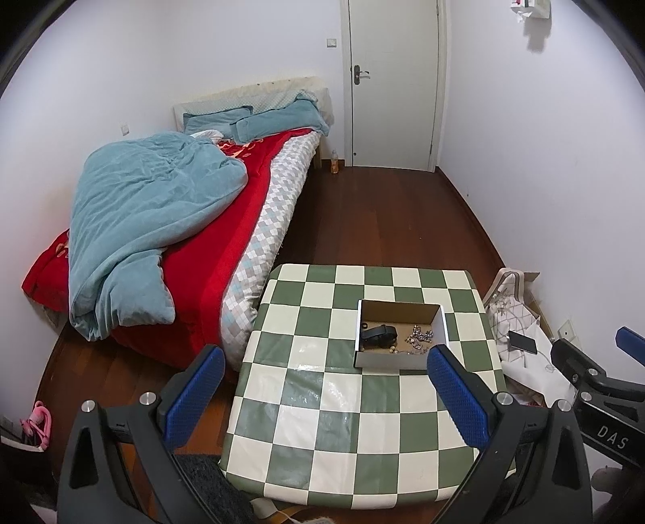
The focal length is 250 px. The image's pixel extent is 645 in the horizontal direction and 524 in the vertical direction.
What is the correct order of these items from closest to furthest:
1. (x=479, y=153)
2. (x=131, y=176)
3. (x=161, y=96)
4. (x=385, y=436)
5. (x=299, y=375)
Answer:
(x=385, y=436) → (x=299, y=375) → (x=131, y=176) → (x=479, y=153) → (x=161, y=96)

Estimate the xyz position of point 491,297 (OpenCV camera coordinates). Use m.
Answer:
(0.674, 0.098, 0.832)

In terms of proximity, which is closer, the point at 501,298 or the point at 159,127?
the point at 501,298

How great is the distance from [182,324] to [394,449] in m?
0.56

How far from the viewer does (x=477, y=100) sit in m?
1.15

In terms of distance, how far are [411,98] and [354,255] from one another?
1631 millimetres

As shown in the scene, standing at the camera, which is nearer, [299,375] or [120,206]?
[299,375]

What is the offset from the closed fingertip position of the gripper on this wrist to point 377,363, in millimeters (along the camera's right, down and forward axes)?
(100, 136, 310)

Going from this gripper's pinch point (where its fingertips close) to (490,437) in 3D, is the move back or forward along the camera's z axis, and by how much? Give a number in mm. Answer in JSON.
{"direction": "back", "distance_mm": 80}

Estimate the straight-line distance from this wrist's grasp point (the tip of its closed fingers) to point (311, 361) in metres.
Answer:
0.38

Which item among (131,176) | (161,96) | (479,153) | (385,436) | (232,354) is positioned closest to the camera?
(385,436)

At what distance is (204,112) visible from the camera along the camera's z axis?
181.3cm

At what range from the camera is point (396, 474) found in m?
0.30

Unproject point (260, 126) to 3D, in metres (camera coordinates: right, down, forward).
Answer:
(-0.501, -1.153, 1.650)

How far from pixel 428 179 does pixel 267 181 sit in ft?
5.66

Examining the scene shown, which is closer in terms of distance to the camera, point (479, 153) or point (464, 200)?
point (479, 153)

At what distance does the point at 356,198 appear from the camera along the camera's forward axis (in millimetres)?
1809

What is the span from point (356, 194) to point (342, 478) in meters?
1.83

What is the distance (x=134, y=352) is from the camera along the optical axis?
2.992ft

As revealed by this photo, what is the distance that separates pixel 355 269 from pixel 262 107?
6.433 feet

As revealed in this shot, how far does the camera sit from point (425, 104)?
1.73m

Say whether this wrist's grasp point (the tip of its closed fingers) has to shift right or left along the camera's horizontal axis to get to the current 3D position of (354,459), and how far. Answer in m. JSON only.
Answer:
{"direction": "right", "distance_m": 0.051}

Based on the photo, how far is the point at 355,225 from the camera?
5.084 ft

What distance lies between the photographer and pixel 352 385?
17.21 inches

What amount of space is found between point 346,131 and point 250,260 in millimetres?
1909

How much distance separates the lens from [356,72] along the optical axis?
1.60 m

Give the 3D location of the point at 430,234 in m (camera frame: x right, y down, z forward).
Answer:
(0.682, -0.251, 1.475)
